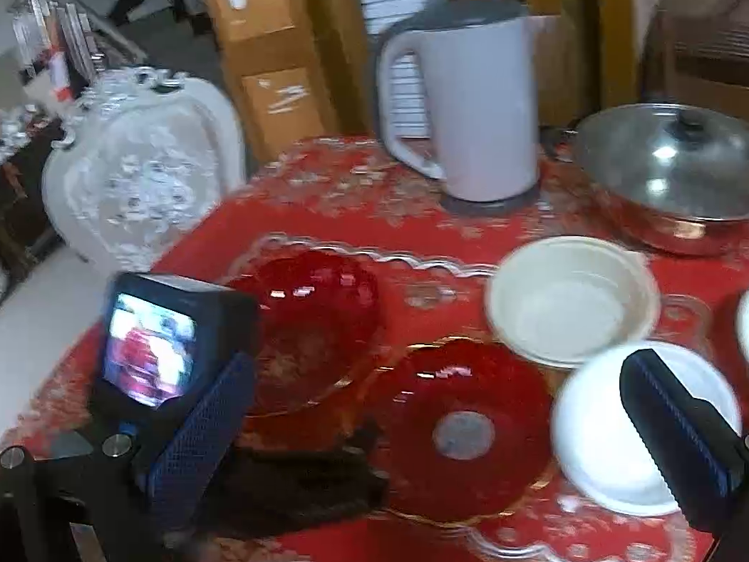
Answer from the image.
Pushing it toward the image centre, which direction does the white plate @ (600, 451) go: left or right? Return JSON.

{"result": "left"}

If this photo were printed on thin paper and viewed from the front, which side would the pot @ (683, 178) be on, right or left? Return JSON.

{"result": "right"}

